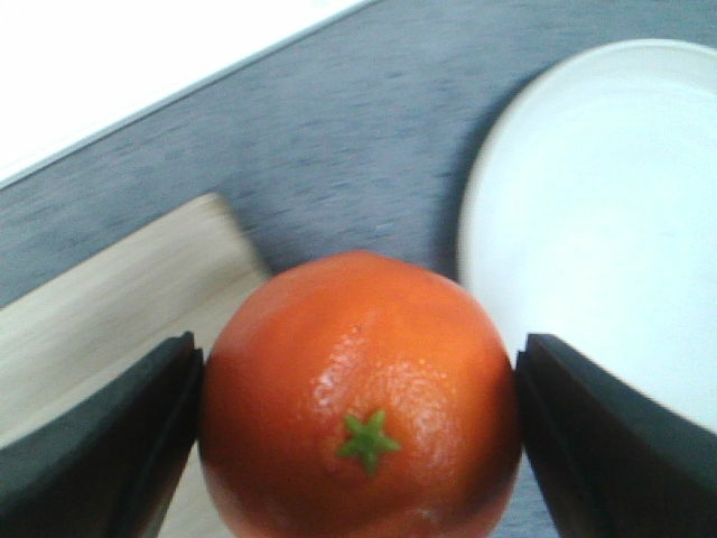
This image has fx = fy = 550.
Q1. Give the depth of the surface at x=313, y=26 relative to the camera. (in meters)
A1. 0.236 meters

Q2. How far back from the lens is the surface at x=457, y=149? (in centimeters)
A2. 24.6 centimeters

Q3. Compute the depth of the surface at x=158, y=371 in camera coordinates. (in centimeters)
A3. 9.2 centimeters

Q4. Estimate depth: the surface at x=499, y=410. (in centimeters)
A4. 10.0 centimeters

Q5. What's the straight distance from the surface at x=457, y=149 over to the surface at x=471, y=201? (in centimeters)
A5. 3.0 centimeters

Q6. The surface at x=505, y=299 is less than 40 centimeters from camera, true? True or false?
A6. True

